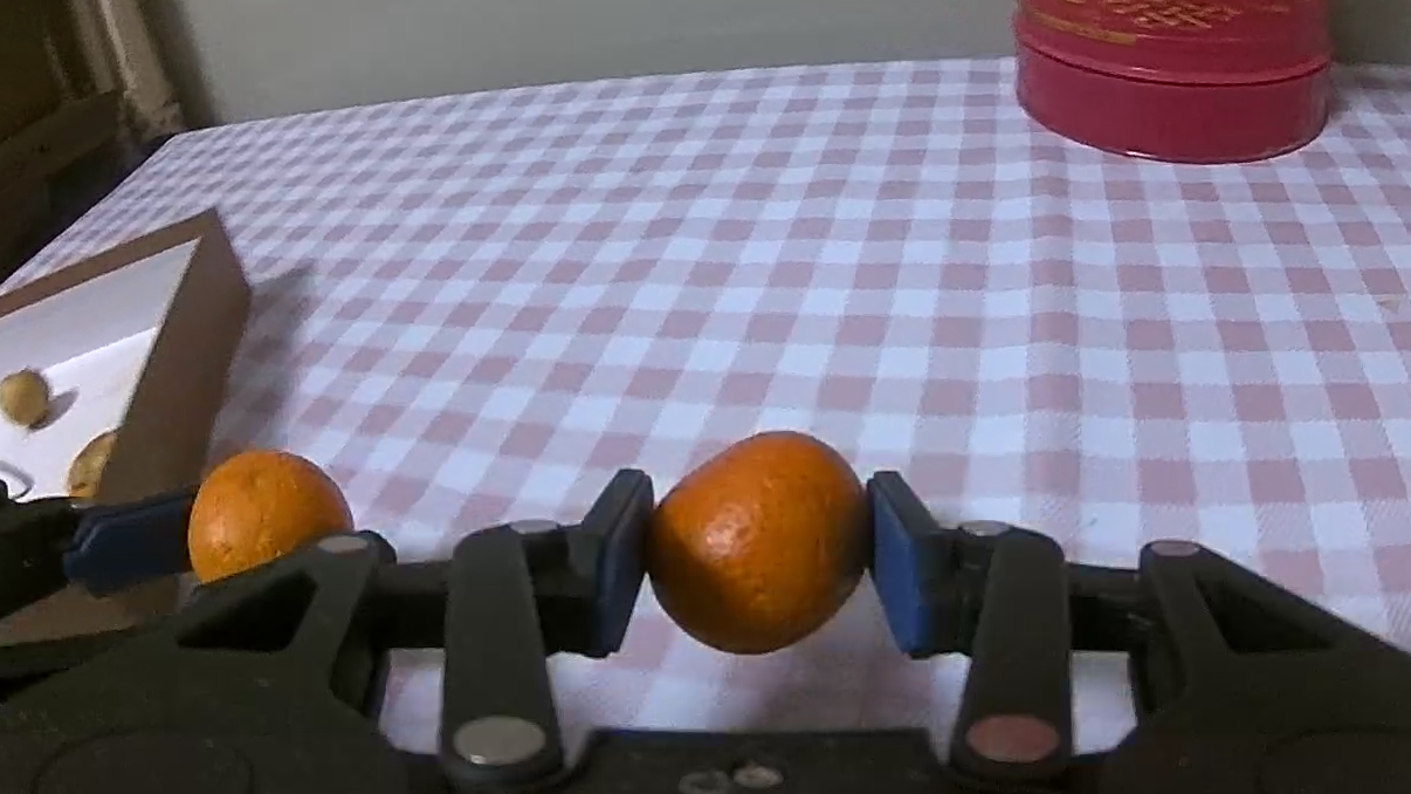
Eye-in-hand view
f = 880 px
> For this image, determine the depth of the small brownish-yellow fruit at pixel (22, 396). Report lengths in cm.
The z-distance from the camera to the small brownish-yellow fruit at pixel (22, 396) is 27.9 cm.
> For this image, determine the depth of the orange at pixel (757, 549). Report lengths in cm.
The z-distance from the camera to the orange at pixel (757, 549) is 12.1 cm.
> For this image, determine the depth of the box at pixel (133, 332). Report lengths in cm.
The z-distance from the camera to the box at pixel (133, 332) is 33.9 cm.
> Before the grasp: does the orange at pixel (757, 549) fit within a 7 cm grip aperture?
Yes.
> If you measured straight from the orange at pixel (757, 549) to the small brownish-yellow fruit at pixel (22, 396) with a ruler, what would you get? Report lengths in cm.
The orange at pixel (757, 549) and the small brownish-yellow fruit at pixel (22, 396) are 36.0 cm apart.
